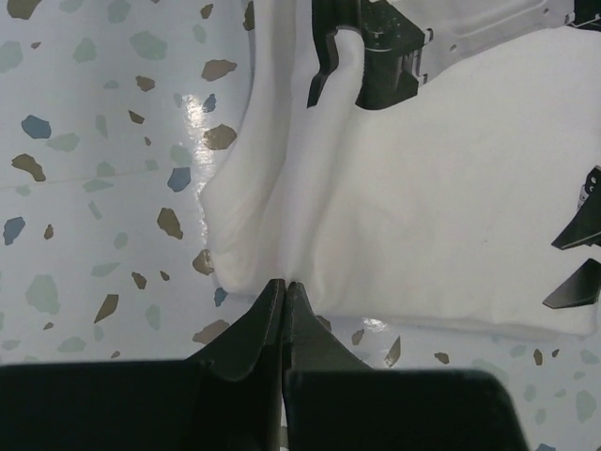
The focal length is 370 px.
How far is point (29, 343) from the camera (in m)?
0.193
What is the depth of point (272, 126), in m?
0.198
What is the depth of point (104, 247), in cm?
20.0
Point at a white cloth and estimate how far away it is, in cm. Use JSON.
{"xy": [420, 210], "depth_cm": 20.5}
